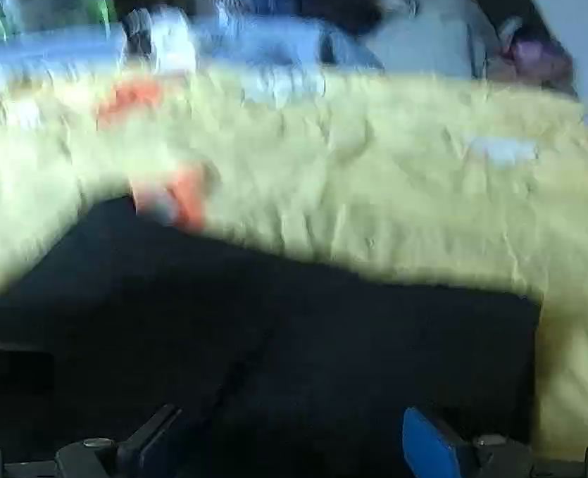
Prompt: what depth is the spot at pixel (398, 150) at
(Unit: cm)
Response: About 40.0 centimeters

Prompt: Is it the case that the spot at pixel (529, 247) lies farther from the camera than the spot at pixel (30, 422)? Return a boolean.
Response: True

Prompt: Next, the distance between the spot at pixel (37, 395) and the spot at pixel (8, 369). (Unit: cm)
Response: About 1.6 centimeters

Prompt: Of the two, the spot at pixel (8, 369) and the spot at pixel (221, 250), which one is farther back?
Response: The spot at pixel (221, 250)

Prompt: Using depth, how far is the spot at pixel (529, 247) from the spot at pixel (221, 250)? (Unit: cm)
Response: About 16.6 centimeters

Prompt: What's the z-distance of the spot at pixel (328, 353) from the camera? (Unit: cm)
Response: About 18.2 centimeters

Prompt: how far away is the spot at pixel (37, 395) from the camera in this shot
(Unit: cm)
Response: About 18.3 centimeters

